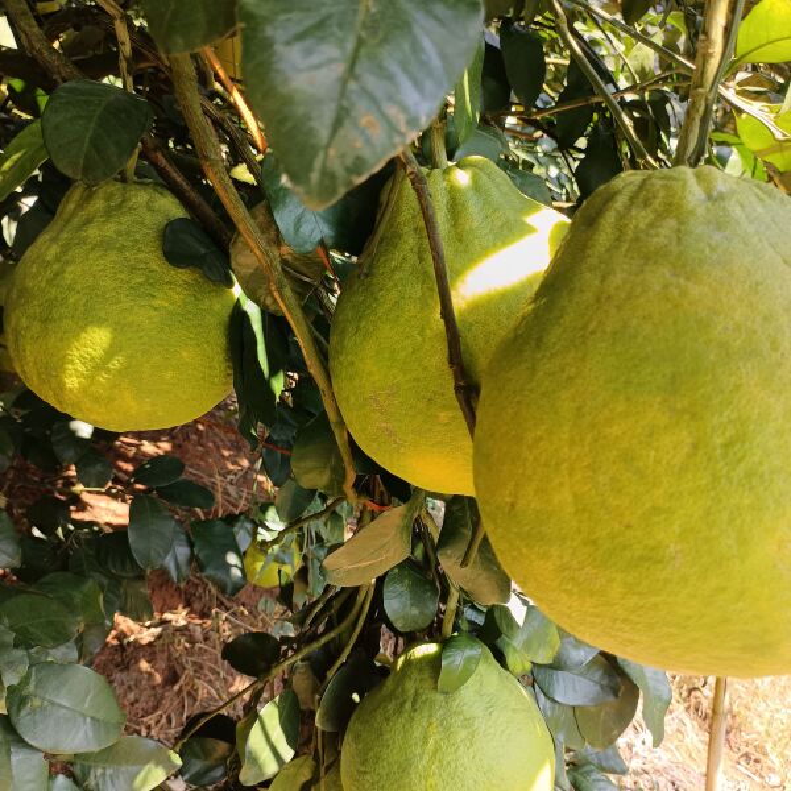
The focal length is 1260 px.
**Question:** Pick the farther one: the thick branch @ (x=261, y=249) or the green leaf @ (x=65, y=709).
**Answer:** The green leaf

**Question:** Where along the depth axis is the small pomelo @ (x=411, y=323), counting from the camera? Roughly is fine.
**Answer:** 0.62 meters

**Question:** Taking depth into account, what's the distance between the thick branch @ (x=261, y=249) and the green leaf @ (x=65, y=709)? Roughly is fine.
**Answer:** 0.37 meters

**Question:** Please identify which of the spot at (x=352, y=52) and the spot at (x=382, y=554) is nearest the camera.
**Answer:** The spot at (x=352, y=52)

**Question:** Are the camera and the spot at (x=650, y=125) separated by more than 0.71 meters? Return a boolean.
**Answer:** True

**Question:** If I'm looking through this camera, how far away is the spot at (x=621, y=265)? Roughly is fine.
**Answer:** 0.52 meters

